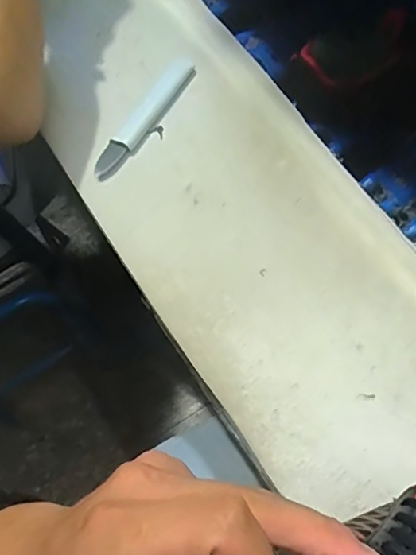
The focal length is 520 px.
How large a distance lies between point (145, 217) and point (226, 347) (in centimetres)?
15.9

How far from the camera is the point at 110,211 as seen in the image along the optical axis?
532mm

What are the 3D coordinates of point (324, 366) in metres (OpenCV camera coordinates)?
(0.101, 0.078, 0.443)

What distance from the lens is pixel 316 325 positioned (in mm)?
463

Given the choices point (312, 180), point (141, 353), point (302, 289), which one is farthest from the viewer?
point (141, 353)

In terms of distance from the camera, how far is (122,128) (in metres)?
0.57

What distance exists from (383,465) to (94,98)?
18.81 inches

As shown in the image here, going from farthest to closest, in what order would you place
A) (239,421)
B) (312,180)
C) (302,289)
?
(312,180) > (302,289) > (239,421)

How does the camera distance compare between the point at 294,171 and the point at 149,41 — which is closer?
the point at 294,171

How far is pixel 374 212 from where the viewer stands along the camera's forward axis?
0.52 m

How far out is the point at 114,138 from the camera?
55.9cm

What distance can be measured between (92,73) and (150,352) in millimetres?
764

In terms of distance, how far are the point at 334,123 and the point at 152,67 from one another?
214 millimetres

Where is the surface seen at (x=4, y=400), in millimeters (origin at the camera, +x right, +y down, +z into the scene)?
(-467, 283, 1181)

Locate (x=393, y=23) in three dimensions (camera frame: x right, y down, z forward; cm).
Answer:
(20.0, -27.1, 59.0)

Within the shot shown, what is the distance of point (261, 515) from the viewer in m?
0.19

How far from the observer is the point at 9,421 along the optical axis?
1.20 metres

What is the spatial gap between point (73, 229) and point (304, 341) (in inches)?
42.01

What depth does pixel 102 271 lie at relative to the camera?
3.883 ft

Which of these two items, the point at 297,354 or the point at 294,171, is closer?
the point at 297,354

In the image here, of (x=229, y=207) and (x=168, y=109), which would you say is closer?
(x=229, y=207)

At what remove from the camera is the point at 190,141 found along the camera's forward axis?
1.864 ft

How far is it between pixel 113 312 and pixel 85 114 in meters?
0.69
